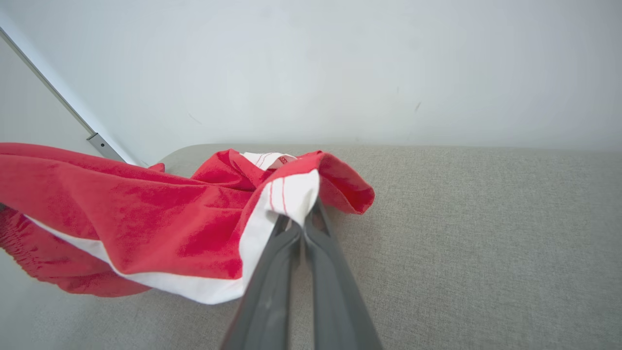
Does pixel [132, 149] or pixel [566, 140] sit farther from the camera?
Answer: Pixel [132, 149]
Pixel [440, 294] from pixel [492, 145], distance? Roughly is fine.
Answer: 0.34 meters
From where this photo was taken, how far away is pixel [440, 294]? Roughly is fine.
Answer: 0.18 meters
Compute the depth of pixel [316, 77] in camera coordinates. Roughly is fine.
Answer: 0.44 meters
what's the real distance pixel [316, 77] to pixel [566, 140]
Roughly is fine.
Answer: 0.41 meters
Estimate the distance between the camera and pixel [492, 145]. Roughly is fine.
Answer: 0.40 meters
is pixel [420, 113] more distant from the lens than pixel [166, 126]
Write 1 for yes and 0 for no.
Answer: 0
